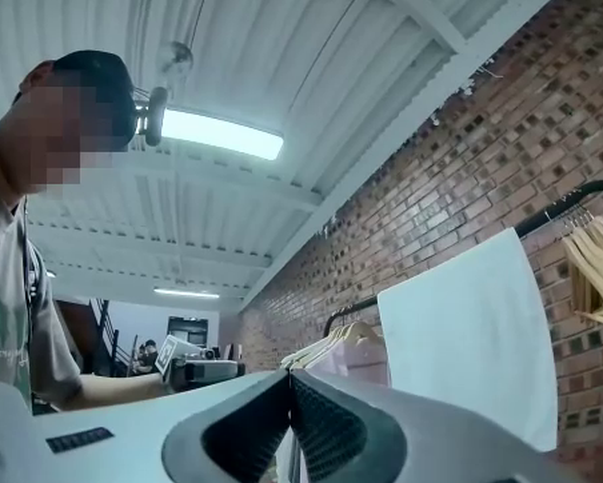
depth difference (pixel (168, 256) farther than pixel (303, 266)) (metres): 0.85
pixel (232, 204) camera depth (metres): 2.14
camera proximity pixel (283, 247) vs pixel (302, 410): pixel (302, 410)
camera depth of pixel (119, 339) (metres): 4.67
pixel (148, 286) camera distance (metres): 3.33
